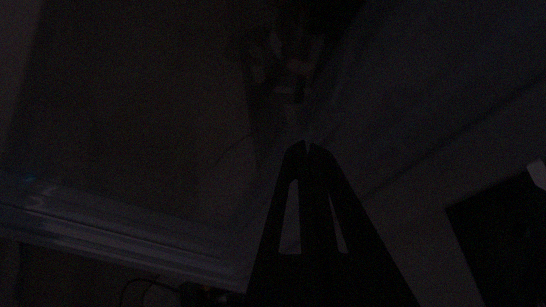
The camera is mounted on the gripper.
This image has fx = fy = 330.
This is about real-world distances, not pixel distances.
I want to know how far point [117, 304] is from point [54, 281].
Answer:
~419 mm
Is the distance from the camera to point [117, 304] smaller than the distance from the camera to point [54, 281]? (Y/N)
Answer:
N
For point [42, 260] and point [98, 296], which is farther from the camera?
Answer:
Point [98, 296]
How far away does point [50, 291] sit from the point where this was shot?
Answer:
~718 mm
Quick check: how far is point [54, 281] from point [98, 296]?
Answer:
~403 mm
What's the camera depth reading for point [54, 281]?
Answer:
~730 mm
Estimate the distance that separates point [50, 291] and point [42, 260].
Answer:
~72 mm
